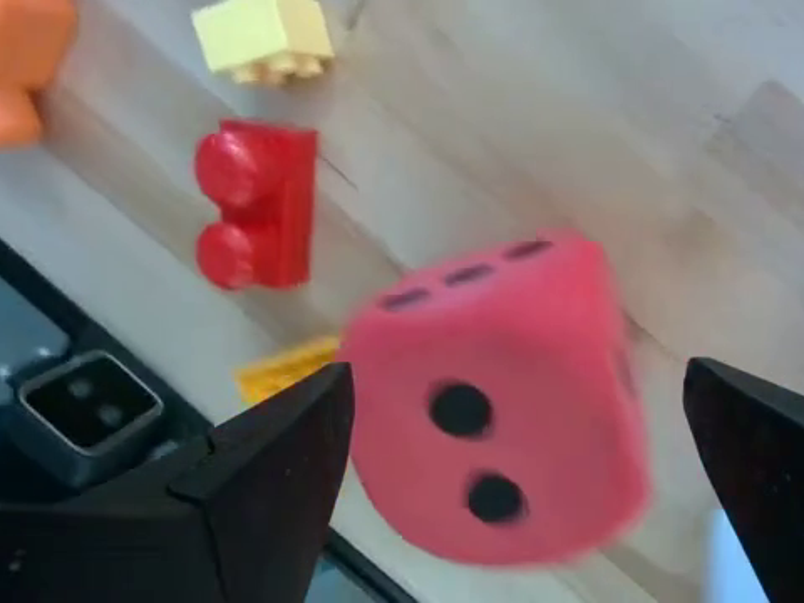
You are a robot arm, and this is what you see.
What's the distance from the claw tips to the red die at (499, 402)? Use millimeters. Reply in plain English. The distance separating the red die at (499, 402) from the fingertips is 28 millimetres.
